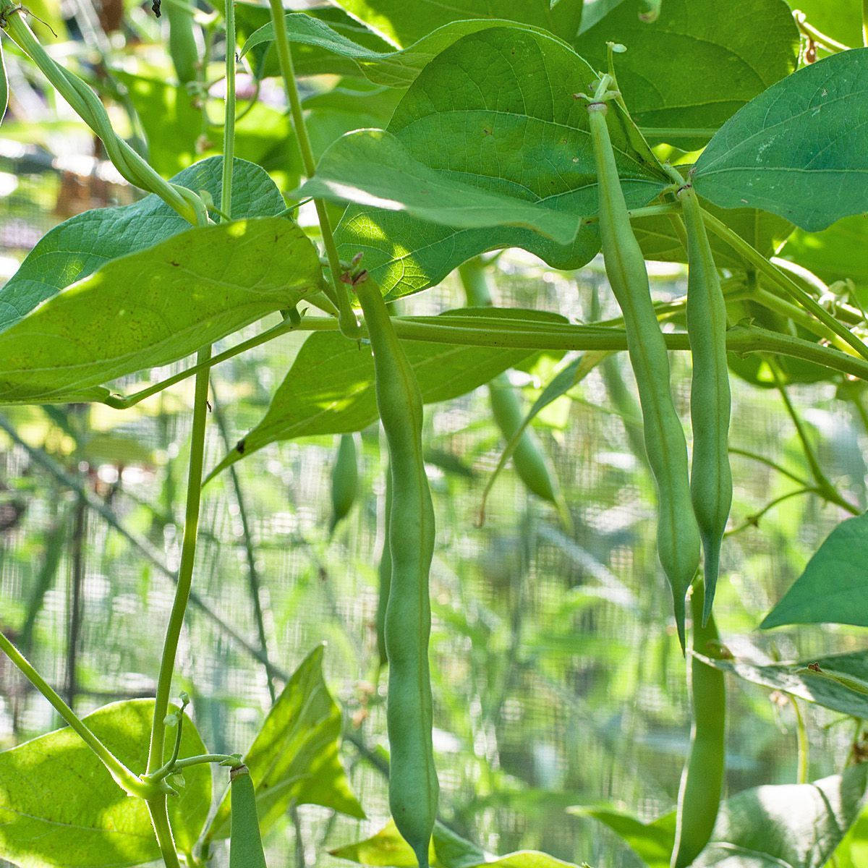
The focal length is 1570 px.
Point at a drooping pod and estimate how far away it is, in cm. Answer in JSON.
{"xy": [648, 370], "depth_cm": 35.2}
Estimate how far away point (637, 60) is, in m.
0.46
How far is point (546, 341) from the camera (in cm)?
41.5
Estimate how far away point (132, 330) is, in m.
0.36
